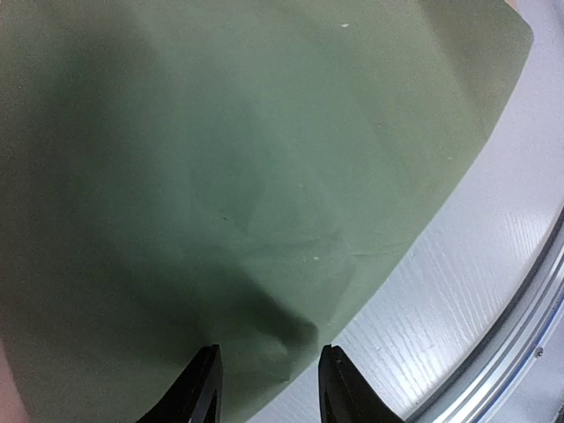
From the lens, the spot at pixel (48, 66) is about 79 mm away.
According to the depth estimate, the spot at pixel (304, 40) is 105 mm from the camera.
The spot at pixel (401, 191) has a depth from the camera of 126 mm.
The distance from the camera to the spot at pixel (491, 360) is 155 mm.
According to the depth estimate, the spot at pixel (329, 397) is 80 mm from the camera.
